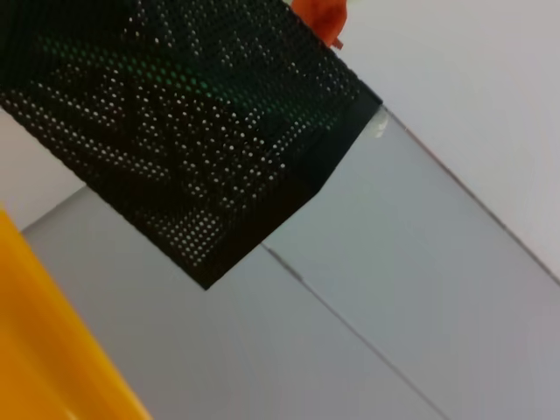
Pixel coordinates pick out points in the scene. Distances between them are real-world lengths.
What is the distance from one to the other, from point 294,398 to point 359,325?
0.401ft

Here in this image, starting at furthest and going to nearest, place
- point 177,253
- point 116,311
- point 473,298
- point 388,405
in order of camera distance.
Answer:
point 473,298 > point 388,405 > point 116,311 > point 177,253

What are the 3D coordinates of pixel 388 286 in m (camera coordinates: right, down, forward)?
(0.122, 0.089, 0.629)

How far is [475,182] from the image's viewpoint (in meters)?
0.857

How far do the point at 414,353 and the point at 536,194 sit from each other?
0.386 m

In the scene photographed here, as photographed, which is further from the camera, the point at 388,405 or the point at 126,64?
the point at 388,405

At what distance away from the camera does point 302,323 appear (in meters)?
0.525

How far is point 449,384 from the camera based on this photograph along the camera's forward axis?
60.3cm

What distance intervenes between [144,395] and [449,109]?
0.615 m

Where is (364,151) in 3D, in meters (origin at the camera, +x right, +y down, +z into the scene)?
(0.111, -0.084, 0.749)

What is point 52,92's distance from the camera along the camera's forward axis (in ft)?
0.575

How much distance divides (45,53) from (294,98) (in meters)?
0.080

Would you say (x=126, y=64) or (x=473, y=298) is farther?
(x=473, y=298)

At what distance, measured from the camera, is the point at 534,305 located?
809 millimetres

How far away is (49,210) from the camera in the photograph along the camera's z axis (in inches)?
16.82

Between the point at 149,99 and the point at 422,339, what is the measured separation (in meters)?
0.525

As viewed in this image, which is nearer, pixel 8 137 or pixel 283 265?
pixel 8 137

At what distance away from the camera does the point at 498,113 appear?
78.9cm

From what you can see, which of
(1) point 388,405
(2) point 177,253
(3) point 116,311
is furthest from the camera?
(1) point 388,405

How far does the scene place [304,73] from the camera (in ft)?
0.606

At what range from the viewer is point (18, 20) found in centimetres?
16.7

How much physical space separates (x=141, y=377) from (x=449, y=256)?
47.6cm

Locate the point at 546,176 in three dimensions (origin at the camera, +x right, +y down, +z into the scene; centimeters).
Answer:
(39.4, -5.3, 81.0)
